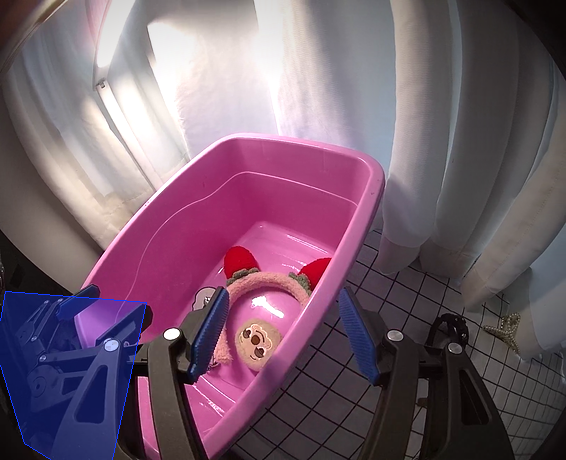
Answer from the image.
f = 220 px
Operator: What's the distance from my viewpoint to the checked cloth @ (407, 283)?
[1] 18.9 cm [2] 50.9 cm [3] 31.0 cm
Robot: [3]
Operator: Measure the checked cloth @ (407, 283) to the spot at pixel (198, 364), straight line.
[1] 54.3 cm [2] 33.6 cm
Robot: [2]
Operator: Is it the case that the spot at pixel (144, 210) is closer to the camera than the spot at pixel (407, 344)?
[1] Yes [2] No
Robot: [2]
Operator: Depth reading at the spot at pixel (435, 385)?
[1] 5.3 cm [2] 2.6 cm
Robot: [1]
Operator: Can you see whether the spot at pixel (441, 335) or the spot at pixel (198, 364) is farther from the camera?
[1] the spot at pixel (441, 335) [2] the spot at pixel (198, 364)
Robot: [1]
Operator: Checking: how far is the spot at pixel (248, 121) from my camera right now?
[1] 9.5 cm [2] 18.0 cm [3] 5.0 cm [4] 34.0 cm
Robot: [4]
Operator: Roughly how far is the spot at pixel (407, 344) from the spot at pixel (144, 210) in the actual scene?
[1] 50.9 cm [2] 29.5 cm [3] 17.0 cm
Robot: [2]
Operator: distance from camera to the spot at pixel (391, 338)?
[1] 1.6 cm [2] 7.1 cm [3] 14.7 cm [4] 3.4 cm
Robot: [2]
